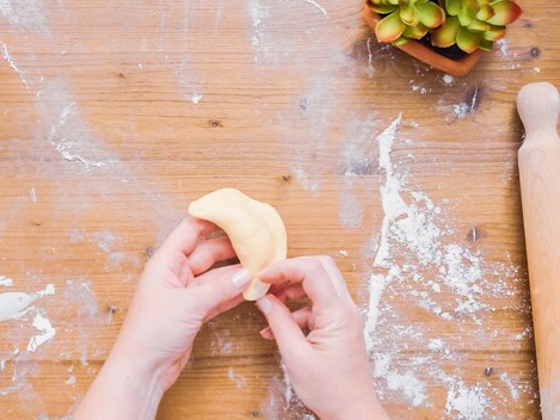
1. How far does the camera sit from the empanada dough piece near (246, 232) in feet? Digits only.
4.0
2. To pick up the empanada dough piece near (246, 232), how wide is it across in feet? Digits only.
0.2
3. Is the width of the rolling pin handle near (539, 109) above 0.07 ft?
yes
